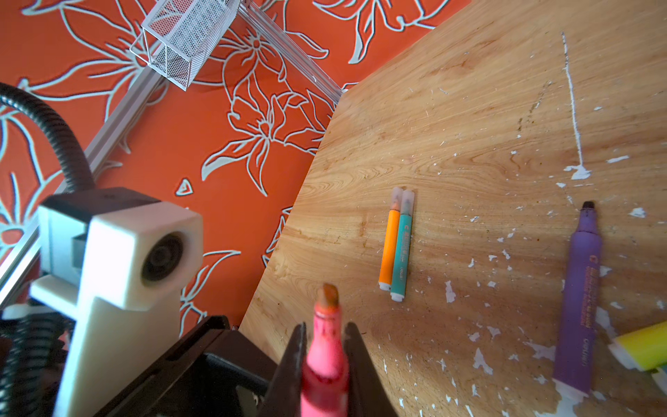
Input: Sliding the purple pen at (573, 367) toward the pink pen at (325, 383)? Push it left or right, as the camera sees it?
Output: Left
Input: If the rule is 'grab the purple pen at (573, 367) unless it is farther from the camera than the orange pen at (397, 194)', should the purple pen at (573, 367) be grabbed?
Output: Yes
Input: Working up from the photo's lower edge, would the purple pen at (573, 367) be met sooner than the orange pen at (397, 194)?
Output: Yes
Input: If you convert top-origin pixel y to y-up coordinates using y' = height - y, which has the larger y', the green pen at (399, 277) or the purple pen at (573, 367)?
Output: The green pen
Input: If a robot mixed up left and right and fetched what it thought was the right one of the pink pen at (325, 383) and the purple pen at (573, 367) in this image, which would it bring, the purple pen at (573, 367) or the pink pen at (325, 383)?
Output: The pink pen
